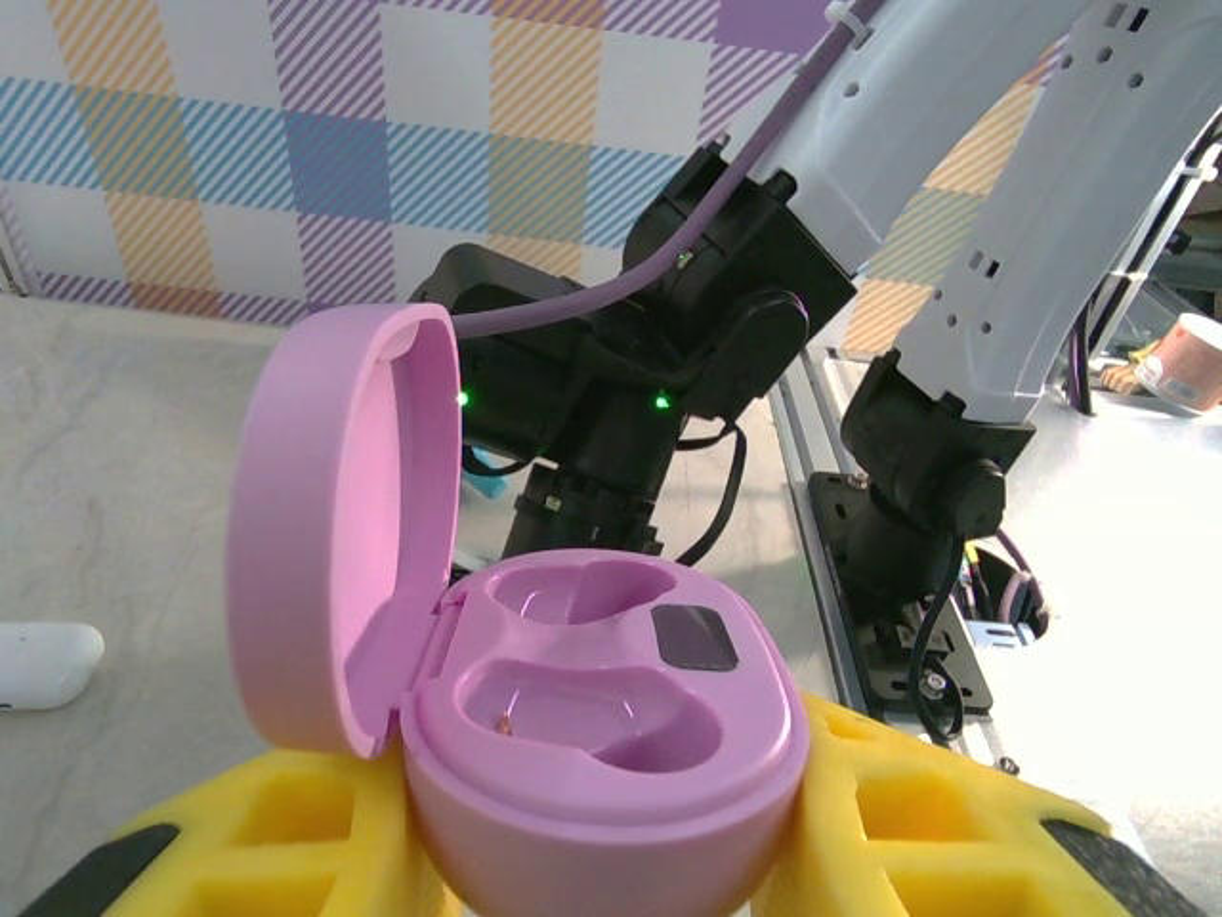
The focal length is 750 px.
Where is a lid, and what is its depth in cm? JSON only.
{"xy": [298, 635], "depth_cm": 5.9}
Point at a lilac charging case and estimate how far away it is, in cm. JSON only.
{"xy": [592, 705], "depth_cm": 7.6}
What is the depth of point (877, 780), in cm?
7.1
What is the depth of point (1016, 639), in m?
0.459
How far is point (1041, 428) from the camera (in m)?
0.661
